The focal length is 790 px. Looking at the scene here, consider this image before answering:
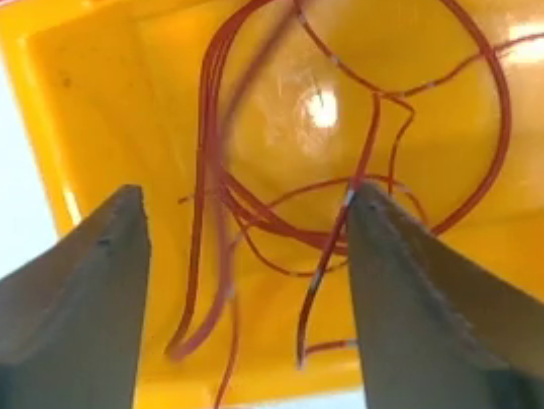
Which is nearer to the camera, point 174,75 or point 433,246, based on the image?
point 433,246

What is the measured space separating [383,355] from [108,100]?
0.15 m

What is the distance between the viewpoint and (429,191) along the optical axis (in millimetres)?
264

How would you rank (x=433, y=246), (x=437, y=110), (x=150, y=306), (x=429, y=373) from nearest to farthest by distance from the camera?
(x=429, y=373), (x=433, y=246), (x=150, y=306), (x=437, y=110)

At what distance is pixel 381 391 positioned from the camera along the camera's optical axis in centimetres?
12.0

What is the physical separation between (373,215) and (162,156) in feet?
0.51

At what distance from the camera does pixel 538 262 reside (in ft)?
0.77

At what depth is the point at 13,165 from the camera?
301 mm

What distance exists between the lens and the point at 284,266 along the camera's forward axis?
27.7cm

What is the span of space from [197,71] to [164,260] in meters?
0.07

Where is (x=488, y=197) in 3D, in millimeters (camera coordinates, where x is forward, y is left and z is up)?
(260, -70, 3)

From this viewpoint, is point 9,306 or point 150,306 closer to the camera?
point 9,306

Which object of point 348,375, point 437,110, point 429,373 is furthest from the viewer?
point 437,110

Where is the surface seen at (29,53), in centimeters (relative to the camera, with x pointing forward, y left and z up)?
(20.4, 6.4, 4.0)

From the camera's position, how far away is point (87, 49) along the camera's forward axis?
23.1cm

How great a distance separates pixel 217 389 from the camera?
21.5 centimetres

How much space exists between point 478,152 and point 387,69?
0.04m

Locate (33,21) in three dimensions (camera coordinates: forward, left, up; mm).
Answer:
(201, 63, 48)

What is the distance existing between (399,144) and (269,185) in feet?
0.15

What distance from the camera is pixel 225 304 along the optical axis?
0.845 ft

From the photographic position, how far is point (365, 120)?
263 millimetres

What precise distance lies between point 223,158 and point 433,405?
7.77 inches

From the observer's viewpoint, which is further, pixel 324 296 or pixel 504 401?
pixel 324 296
